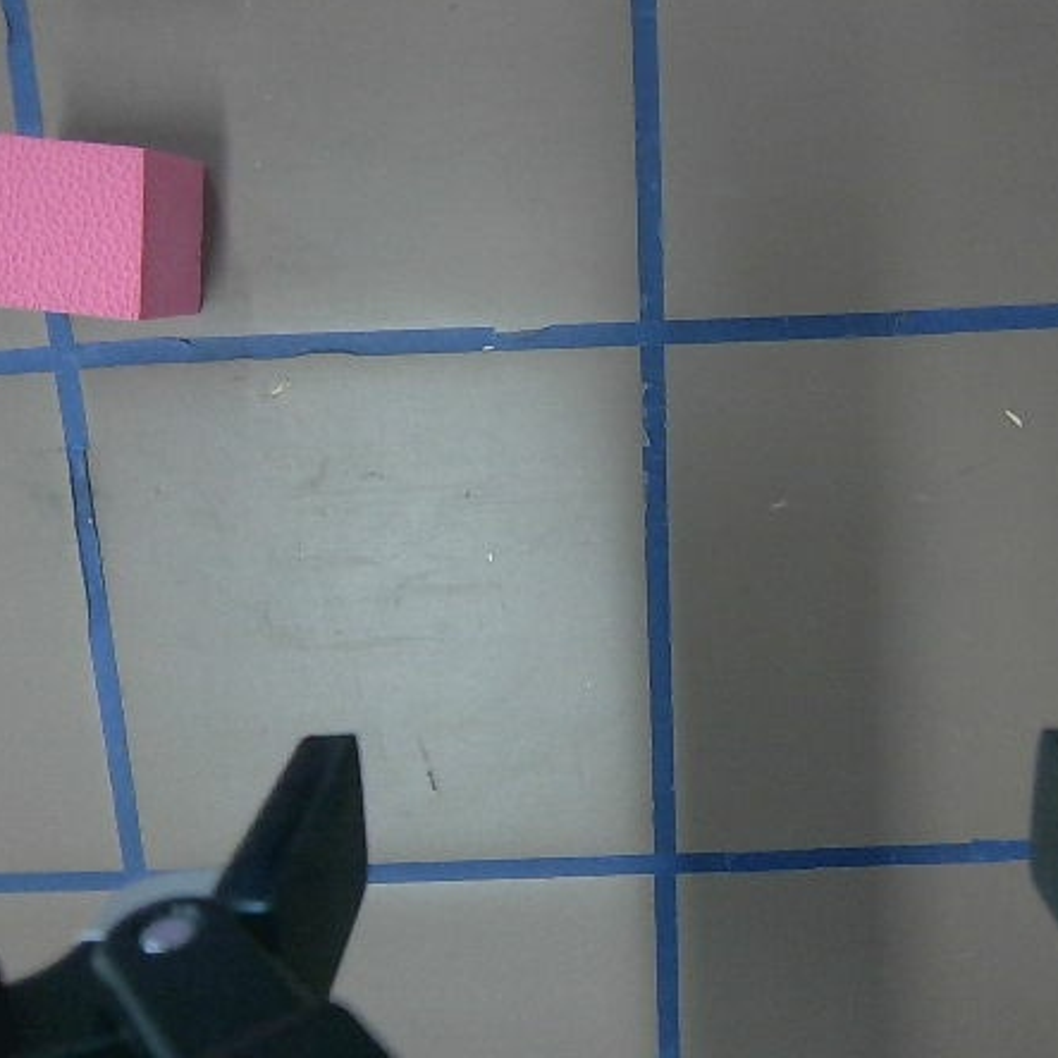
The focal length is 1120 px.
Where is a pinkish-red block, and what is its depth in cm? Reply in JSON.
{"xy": [80, 225], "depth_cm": 38.4}
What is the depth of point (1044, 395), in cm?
45.7
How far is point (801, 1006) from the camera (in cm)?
52.0
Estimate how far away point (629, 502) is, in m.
0.467
